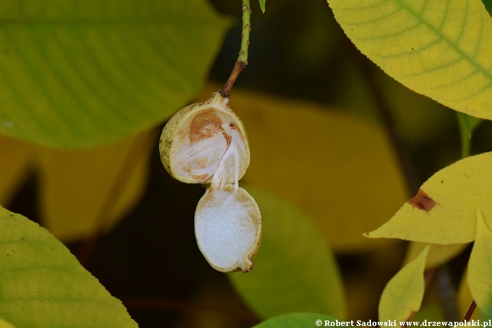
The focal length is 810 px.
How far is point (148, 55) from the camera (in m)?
0.303
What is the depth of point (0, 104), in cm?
27.5
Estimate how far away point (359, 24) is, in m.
0.235
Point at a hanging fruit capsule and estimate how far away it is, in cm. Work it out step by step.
Pixel: (219, 168)
Edge pixels: (195, 104), (238, 269)
Apparent size = sqrt((238 - 195)**2 + (269 - 104)**2) = 171 px
Actual size ~ 5.1 cm
Depth = focal length * actual size / apparent size = 810 * 5.1 / 171 = 24.2 cm
